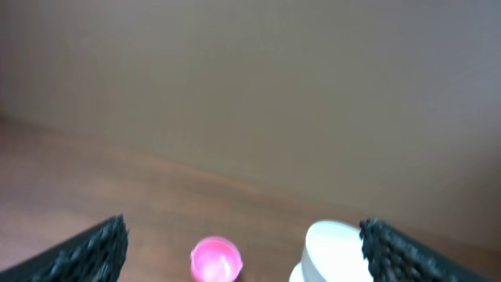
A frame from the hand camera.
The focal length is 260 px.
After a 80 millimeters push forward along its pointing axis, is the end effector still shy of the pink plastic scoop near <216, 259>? Yep
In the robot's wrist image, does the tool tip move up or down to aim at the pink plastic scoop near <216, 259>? Down
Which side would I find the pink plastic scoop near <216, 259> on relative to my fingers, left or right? Left
